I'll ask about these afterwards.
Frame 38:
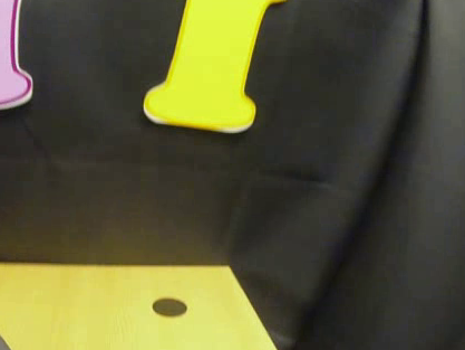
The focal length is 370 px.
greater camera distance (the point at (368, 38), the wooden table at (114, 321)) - The point at (368, 38).
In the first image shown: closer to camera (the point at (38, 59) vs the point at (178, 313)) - The point at (38, 59).
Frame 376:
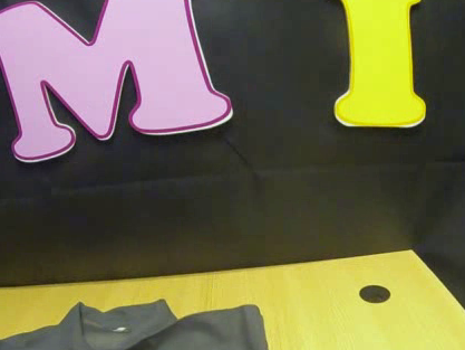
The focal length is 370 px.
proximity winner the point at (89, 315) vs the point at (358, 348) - The point at (358, 348).
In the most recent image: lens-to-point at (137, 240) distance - 63.1 cm.
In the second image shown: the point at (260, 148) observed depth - 55.7 cm.
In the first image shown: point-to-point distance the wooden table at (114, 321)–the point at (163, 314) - 7.4 cm.
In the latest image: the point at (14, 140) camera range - 50.8 cm.
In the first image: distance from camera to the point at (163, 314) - 47.2 cm.
